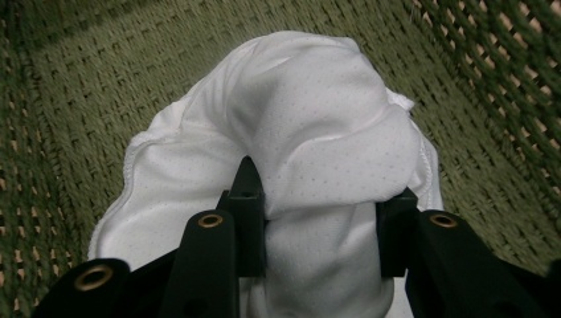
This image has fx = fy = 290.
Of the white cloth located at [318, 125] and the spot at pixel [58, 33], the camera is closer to the white cloth located at [318, 125].
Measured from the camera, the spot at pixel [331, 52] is 0.086 m away.
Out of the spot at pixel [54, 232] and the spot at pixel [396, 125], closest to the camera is the spot at pixel [396, 125].
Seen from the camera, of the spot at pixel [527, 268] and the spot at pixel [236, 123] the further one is the spot at pixel [527, 268].
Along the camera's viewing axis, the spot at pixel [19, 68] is 0.173 m out.
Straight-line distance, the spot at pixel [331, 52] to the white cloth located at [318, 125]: 0.024 m.
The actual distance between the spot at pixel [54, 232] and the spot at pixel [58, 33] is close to 0.128 m.
